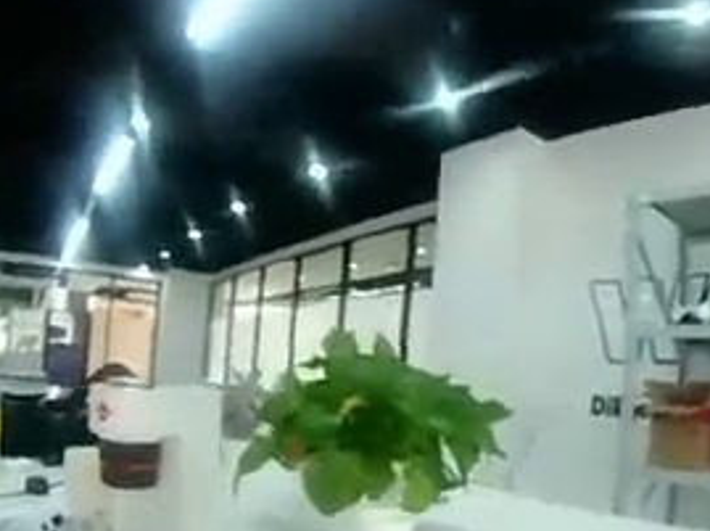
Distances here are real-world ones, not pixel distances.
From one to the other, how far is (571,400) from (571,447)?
0.863 feet

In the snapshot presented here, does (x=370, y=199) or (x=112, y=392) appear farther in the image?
(x=370, y=199)

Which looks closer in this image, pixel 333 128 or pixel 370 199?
pixel 333 128

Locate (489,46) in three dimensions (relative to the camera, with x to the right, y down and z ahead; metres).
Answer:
(0.713, -1.258, 2.924)

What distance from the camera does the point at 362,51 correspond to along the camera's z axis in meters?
3.07

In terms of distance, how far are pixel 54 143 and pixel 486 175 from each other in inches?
131.02

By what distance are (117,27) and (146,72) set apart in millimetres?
479

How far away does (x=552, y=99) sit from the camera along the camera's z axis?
3216mm

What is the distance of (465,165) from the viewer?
144.16 inches

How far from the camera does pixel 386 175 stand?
179.20 inches

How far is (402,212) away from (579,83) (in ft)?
7.50

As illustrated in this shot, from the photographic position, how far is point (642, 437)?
1.96 meters

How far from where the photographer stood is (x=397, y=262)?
4967 mm

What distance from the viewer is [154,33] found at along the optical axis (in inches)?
110.62

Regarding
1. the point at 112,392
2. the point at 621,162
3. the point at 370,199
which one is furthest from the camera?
the point at 370,199

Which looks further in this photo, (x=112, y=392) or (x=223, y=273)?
(x=223, y=273)

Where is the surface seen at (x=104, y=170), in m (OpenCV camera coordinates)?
(-2.163, -0.885, 4.463)

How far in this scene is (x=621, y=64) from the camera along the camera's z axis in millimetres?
2798

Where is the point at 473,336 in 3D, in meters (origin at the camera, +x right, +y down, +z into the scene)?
(0.718, 0.427, 3.312)

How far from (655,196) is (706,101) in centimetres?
117.5

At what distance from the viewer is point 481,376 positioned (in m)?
3.21

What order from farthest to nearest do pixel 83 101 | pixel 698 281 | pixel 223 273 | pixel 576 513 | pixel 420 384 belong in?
pixel 223 273 > pixel 83 101 > pixel 698 281 > pixel 576 513 > pixel 420 384

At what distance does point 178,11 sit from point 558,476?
127.47 inches
